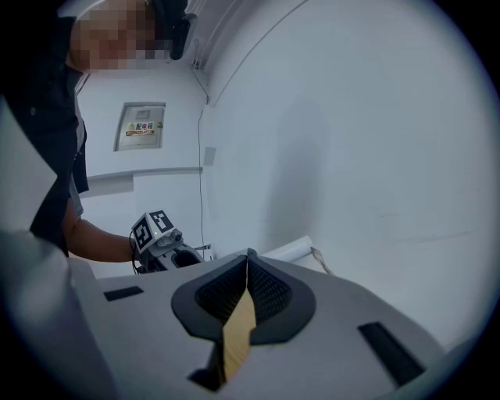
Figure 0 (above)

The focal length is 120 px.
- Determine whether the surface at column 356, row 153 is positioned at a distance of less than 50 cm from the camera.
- Yes
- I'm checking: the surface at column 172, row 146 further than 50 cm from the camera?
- Yes
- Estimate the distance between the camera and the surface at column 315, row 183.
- 37.6 cm
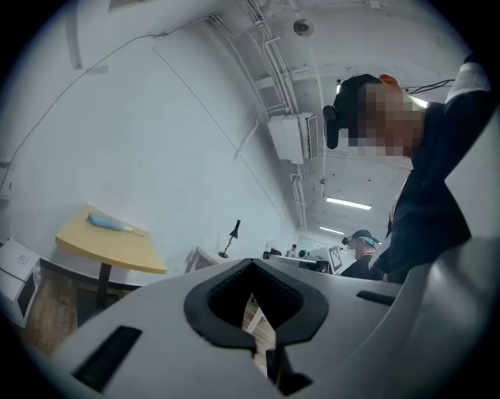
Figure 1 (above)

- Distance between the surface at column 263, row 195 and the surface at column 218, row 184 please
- 115.6 cm
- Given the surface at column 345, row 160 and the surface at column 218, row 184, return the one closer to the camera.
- The surface at column 218, row 184
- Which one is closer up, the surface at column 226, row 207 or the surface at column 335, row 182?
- The surface at column 226, row 207
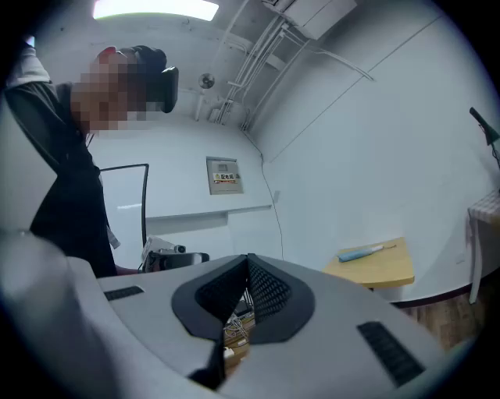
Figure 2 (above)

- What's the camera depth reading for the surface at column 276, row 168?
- 163.9 cm
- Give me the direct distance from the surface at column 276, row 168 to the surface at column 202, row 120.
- 141.7 cm
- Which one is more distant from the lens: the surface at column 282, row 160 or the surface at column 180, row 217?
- The surface at column 282, row 160
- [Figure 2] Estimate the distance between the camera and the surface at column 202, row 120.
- 164.2 cm
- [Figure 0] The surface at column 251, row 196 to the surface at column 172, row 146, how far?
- 90.6 cm
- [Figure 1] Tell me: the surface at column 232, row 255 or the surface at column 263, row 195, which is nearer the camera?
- The surface at column 232, row 255
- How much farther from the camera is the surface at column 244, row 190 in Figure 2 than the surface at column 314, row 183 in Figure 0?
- 113.1 cm
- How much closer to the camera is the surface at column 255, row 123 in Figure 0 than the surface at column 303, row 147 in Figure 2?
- 69.0 cm
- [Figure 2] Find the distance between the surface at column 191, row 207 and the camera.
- 113.8 cm
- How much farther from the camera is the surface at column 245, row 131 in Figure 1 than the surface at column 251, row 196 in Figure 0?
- 96.3 cm
